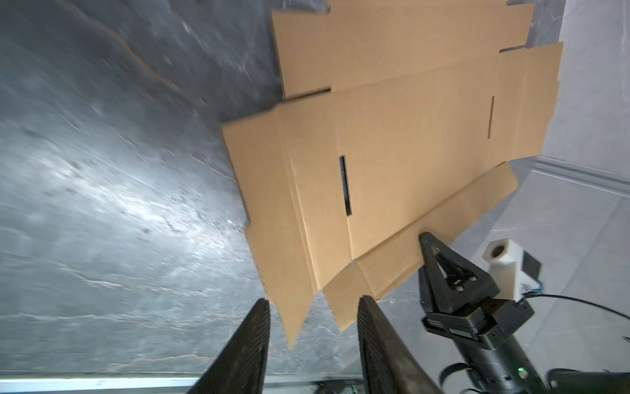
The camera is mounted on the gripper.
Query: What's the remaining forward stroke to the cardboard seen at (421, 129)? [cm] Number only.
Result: 17.6
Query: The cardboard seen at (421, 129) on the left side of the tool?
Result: no
